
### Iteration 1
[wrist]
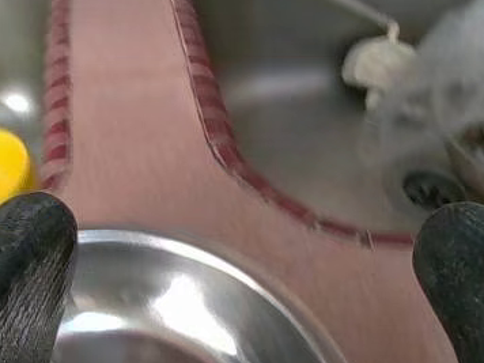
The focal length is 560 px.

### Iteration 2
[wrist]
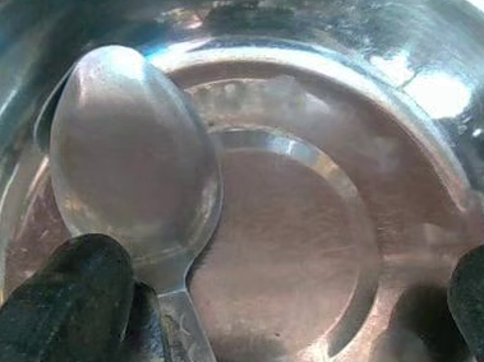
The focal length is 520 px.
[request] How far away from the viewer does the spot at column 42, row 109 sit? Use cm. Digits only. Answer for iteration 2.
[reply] 13.0
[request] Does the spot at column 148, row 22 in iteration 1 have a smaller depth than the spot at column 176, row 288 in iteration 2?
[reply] no
